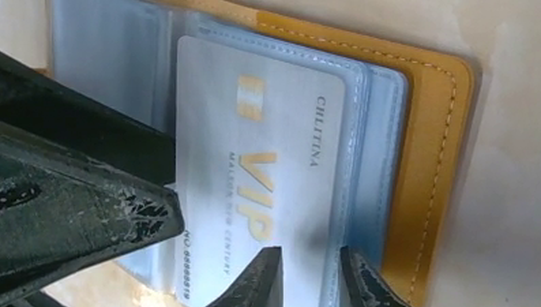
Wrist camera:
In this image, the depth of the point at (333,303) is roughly 15.1 cm.
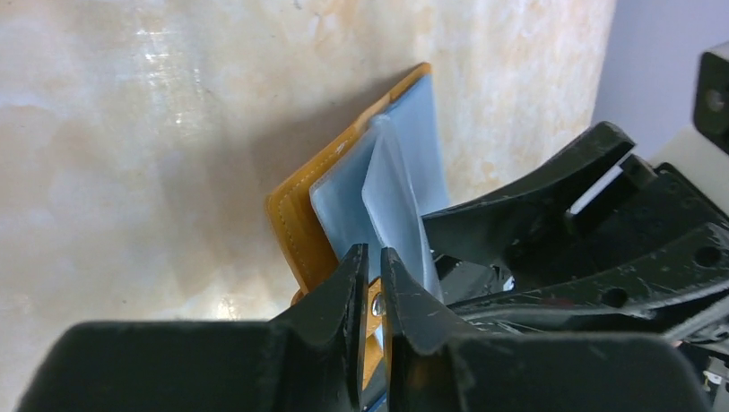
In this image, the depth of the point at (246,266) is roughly 17.4 cm.
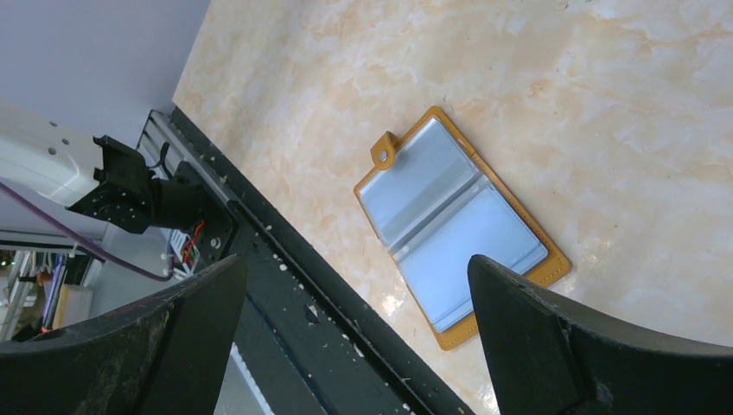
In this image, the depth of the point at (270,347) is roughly 37.5 cm.
